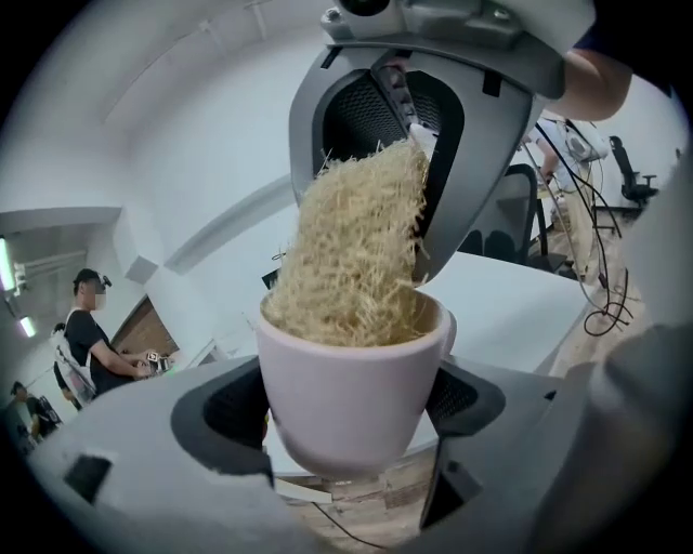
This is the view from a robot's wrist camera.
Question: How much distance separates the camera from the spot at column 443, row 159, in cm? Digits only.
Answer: 4.6

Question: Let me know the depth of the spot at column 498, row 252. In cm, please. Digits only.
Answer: 55.4

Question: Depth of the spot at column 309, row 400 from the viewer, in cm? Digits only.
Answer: 7.2

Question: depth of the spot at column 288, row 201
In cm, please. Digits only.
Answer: 104.3

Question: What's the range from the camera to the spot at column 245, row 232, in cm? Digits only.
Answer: 106.5

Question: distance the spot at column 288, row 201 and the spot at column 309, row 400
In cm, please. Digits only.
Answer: 119.4

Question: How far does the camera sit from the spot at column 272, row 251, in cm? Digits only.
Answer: 111.0

